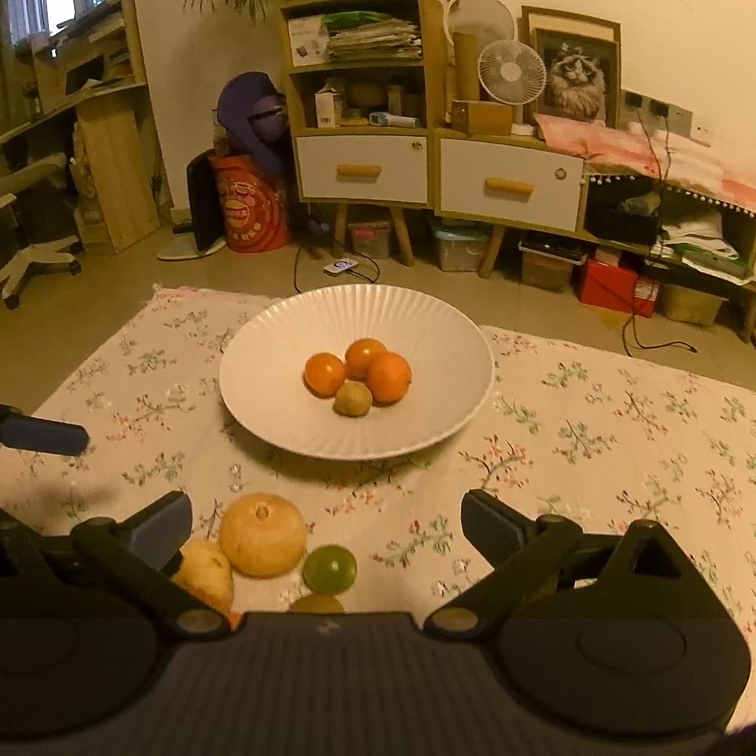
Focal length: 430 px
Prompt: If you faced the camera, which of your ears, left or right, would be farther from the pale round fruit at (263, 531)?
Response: left

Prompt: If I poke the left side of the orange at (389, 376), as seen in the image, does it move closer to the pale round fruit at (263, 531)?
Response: no

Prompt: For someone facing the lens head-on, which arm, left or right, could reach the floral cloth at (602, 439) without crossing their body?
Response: left

